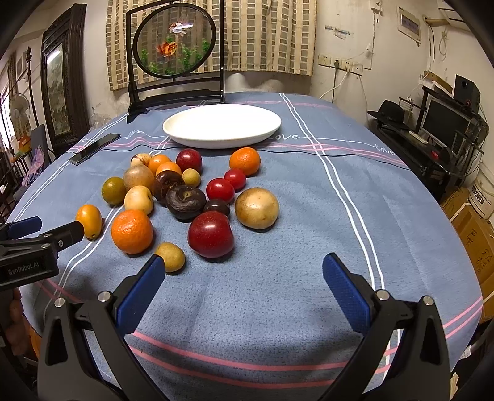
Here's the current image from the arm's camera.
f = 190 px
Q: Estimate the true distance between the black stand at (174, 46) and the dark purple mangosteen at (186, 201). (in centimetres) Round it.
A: ~61 cm.
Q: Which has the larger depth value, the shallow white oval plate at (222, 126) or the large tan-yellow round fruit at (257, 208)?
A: The shallow white oval plate.
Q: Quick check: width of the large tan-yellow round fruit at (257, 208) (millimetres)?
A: ~45 mm.
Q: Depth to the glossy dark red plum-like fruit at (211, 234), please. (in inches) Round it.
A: ~6 in.
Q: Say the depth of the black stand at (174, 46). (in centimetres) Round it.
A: ~45 cm.
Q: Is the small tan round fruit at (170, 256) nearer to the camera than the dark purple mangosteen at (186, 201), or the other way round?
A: The small tan round fruit.
